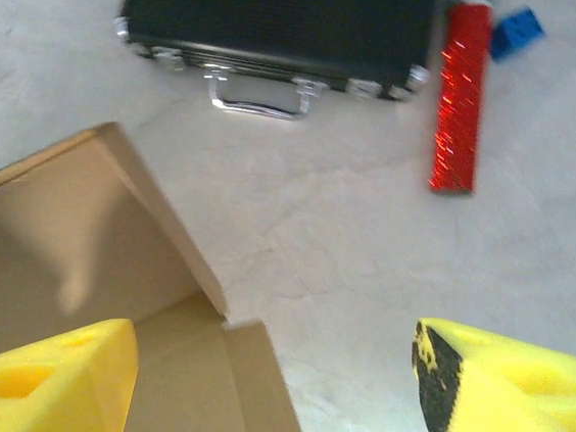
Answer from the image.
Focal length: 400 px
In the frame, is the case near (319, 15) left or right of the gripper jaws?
Right
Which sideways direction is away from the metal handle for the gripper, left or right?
Right
